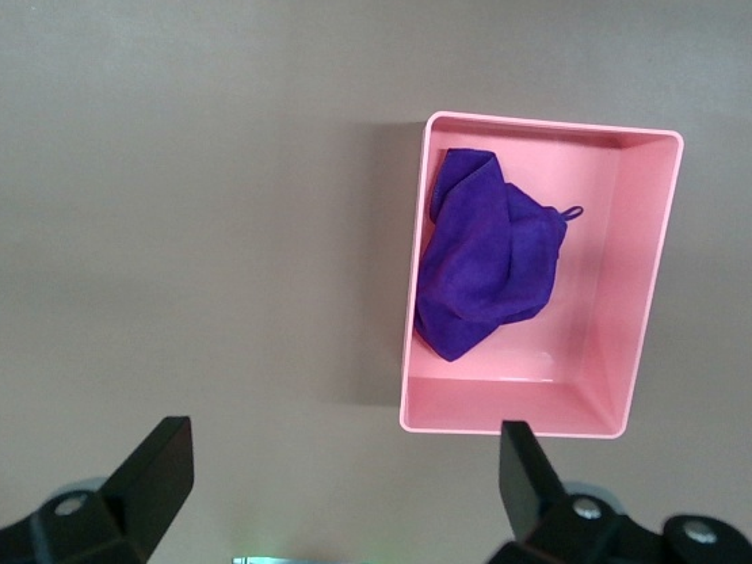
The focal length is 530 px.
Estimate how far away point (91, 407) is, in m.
0.62
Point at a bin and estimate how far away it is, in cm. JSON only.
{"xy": [642, 281], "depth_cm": 54.2}
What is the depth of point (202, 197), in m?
0.57
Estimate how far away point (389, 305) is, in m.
0.61
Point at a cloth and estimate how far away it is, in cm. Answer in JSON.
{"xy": [485, 260], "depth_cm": 57.0}
